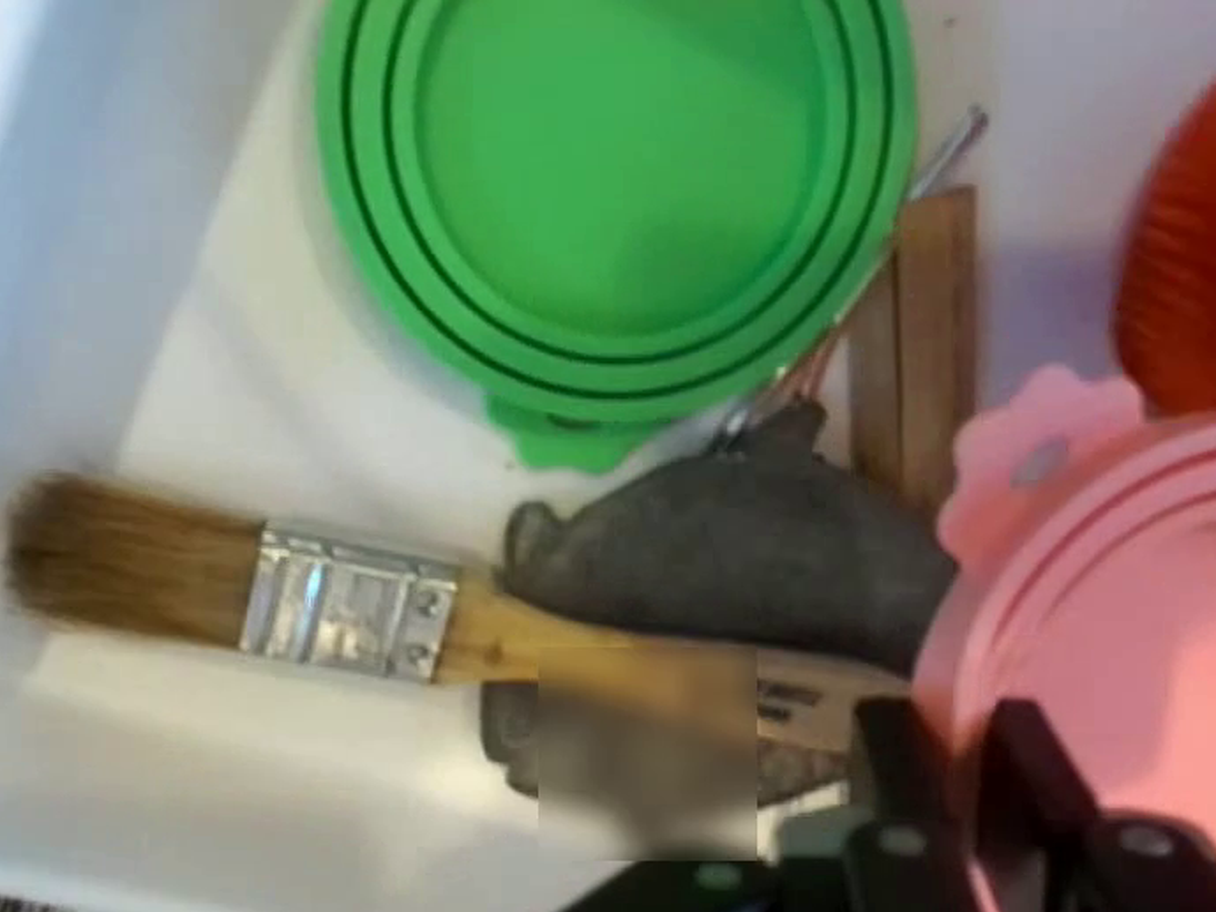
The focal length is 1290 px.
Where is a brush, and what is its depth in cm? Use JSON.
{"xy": [345, 602], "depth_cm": 20.9}
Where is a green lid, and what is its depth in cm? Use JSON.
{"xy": [630, 161], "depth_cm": 19.0}
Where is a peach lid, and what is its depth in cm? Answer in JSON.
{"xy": [1211, 653], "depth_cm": 17.5}
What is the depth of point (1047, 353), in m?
0.228
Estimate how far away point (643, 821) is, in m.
0.255
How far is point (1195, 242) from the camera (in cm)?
20.4
